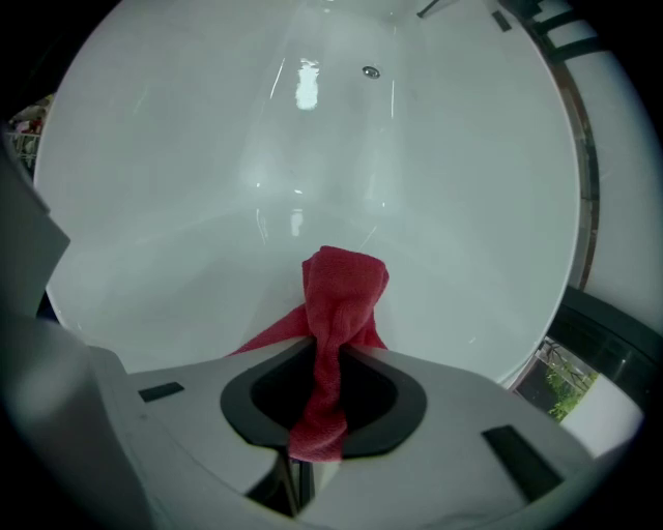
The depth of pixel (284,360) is 0.073 meters.
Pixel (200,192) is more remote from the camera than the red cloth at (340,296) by 0.205 meters.
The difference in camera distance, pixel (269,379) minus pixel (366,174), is -0.363 meters.
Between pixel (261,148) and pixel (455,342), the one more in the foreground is pixel (455,342).
